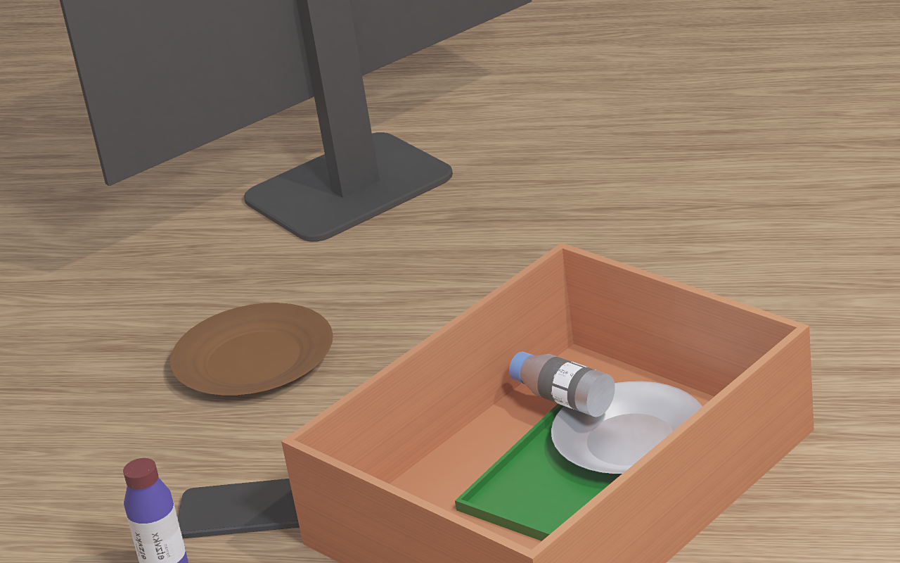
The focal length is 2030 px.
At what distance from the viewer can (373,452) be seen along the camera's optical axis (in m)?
1.925

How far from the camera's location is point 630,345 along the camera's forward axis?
81.11 inches

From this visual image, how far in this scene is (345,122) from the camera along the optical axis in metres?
2.404

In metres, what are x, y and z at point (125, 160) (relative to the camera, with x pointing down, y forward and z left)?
(-0.136, 2.270, 0.363)

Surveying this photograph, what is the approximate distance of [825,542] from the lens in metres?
1.804

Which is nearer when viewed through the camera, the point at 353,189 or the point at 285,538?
the point at 285,538

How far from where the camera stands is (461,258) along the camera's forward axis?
230.5cm

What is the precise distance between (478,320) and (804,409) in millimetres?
326

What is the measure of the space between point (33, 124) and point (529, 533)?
46.76 inches

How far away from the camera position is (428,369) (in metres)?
1.953

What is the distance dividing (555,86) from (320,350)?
65.2cm

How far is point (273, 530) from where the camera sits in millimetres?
1923

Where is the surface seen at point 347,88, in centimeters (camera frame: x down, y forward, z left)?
(-22.7, 238.8, 12.1)

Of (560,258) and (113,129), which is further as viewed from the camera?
(113,129)

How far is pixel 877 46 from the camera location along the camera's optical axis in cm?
262.4

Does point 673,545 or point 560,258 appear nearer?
point 673,545

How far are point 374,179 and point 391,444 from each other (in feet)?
1.942
